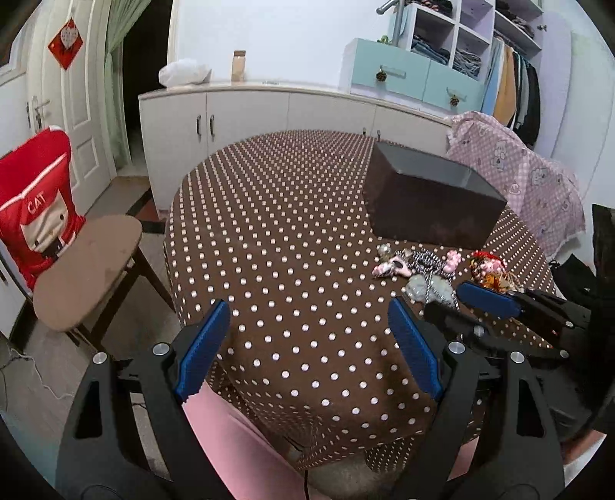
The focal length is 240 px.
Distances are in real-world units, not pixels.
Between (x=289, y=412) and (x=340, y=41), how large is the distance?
154.3 cm

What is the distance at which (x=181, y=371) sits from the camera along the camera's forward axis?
6.1 cm

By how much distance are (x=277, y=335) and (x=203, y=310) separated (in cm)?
4.9

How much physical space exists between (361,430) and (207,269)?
146 millimetres

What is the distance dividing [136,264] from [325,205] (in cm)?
68.5

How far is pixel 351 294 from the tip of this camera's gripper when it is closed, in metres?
0.042

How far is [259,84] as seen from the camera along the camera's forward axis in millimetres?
916

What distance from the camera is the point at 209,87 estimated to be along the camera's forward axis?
823mm

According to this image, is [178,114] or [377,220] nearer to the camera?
[377,220]

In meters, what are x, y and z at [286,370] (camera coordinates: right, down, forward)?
(-0.012, 0.071, 0.114)

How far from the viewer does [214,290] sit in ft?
0.483

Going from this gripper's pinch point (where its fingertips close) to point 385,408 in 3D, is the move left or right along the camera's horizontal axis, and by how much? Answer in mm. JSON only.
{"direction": "right", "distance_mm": 41}

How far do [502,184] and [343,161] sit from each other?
0.776 meters

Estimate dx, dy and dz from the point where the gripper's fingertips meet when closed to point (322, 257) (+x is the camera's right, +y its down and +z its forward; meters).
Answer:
(0.011, -0.020, 0.055)

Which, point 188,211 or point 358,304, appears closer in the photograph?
point 358,304

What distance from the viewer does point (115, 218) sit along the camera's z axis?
1.914 feet

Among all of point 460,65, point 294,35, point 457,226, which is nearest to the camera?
point 457,226

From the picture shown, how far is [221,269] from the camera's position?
0.162 m

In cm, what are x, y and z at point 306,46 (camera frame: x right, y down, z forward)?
(-1.4, -110.3, 104.2)

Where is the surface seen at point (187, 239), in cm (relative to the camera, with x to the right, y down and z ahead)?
(-10.2, 0.2, 18.2)

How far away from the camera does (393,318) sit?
0.348ft

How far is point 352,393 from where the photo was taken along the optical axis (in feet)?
0.347

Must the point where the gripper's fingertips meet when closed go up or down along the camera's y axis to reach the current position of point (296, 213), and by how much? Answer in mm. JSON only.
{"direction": "up", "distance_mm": 59}

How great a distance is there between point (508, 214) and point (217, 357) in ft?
1.539

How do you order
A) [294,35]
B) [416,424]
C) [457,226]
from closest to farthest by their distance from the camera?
[416,424] < [457,226] < [294,35]

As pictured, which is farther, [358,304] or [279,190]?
[279,190]

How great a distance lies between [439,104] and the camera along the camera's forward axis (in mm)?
927
